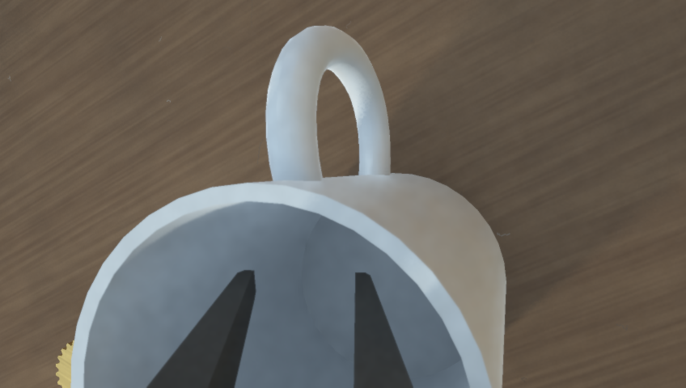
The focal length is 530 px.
Along the optical axis, what's the offset from point column 535, row 339 to point column 82, row 171? Measure in m. Answer: 0.055
0.1 metres — is point column 303, row 242 closer than that to the camera? Answer yes or no. Answer: No.
What's the camera's distance to the mug seen at column 307, row 256? Measure in m. Answer: 0.203
How much deeper does point column 77, row 233 sit in the image than point column 450, row 387? Measure in m. Answer: 0.074
Determine whether point column 214, row 206 is positioned at a distance of less than 0.05 metres from the camera. Answer yes or no. Answer: No.
what is distance of point column 294, row 323 to the camera
Measure in m. Answer: 0.189
